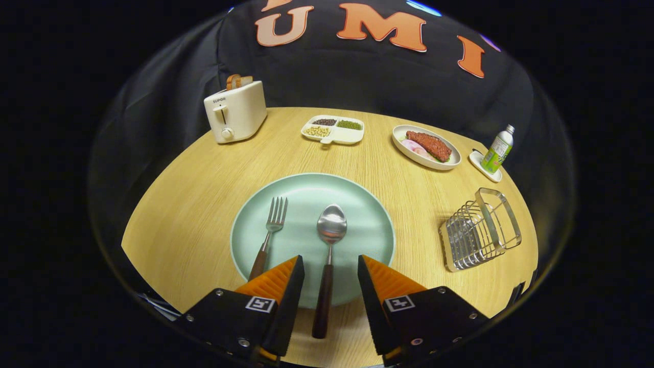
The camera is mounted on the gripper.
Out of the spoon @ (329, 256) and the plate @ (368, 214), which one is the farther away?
The plate
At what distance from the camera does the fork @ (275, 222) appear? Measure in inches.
8.3 inches
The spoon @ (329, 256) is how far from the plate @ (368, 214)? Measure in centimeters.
8.6 centimeters
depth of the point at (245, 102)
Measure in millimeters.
302 millimeters
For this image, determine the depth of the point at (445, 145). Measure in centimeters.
36.2 centimeters
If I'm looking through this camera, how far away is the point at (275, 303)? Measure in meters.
0.067 meters
